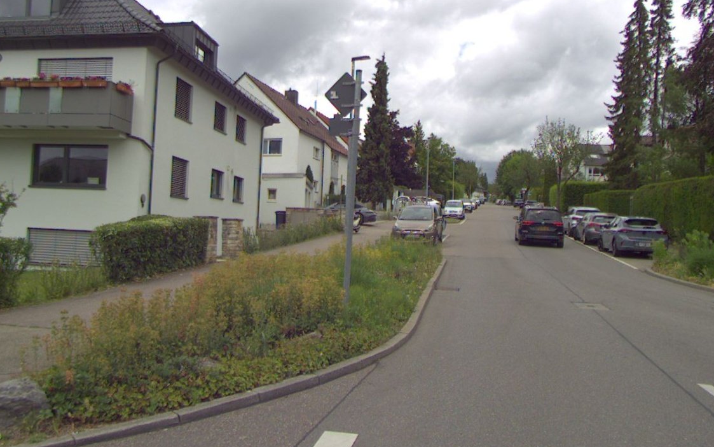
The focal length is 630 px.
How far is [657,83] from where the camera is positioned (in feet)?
164

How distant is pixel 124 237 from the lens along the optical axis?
1244cm

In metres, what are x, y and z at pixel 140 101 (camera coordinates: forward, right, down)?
(19.36, -6.97, -3.74)

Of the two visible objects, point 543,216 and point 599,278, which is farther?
point 543,216

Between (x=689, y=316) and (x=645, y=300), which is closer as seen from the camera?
(x=689, y=316)

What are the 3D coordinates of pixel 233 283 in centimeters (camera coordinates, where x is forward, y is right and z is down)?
(727, -146, 67)

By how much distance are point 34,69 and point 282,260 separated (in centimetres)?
1375

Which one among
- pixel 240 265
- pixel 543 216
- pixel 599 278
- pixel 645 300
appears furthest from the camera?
pixel 543 216

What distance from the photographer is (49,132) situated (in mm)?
19704

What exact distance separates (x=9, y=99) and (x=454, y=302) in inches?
610

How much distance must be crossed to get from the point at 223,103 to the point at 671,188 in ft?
63.7

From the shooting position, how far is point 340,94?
320 inches

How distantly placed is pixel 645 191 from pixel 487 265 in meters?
18.9

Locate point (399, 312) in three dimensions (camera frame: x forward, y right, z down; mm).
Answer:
(9081, 578, 1210)

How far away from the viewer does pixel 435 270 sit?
15034 millimetres

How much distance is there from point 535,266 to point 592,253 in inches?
229

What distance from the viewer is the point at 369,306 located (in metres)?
8.15

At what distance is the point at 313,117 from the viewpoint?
61199 mm

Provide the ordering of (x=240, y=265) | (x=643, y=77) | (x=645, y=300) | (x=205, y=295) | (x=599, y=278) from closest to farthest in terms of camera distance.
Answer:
(x=205, y=295) < (x=240, y=265) < (x=645, y=300) < (x=599, y=278) < (x=643, y=77)

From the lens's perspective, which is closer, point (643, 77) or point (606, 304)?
point (606, 304)

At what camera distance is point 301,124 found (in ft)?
166

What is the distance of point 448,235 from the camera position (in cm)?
2823

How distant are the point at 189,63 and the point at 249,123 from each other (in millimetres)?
8668
